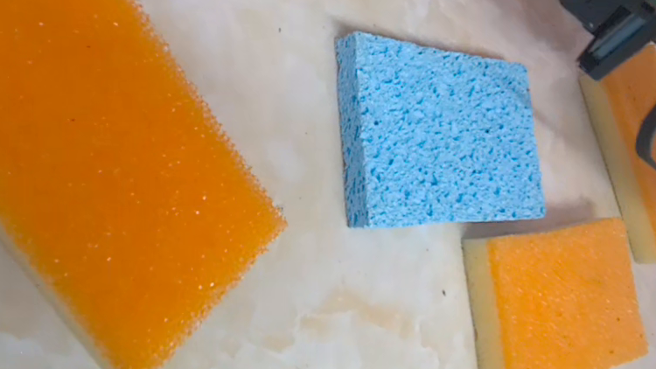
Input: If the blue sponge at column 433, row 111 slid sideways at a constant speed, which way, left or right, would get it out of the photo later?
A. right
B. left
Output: B
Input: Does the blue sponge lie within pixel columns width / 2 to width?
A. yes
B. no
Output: A
